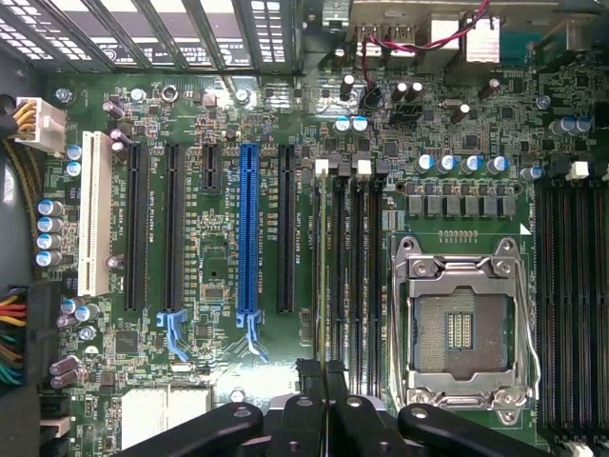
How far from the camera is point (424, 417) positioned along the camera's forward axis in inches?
4.03

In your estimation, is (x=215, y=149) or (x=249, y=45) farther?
(x=215, y=149)

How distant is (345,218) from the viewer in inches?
8.18

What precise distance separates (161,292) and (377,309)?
0.119 meters

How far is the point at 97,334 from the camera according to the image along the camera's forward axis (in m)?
0.205

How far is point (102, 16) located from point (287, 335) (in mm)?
176

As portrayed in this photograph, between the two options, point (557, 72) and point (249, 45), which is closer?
point (249, 45)

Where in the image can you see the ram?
(324,266)

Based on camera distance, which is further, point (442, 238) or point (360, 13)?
point (442, 238)

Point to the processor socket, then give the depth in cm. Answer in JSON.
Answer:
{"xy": [463, 327], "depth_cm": 20.5}

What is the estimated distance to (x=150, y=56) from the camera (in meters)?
0.195

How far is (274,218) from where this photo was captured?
0.208m

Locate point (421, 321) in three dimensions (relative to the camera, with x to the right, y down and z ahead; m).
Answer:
(0.064, 0.048, 0.204)

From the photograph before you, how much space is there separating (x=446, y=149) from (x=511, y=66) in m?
0.063

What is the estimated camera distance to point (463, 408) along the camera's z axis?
202 millimetres

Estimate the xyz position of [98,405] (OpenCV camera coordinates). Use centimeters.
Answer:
(-11.3, 9.4, 20.3)

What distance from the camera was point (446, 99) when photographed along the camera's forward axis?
0.212 metres

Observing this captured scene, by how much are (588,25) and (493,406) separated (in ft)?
0.673

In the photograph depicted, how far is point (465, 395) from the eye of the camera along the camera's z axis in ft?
0.661
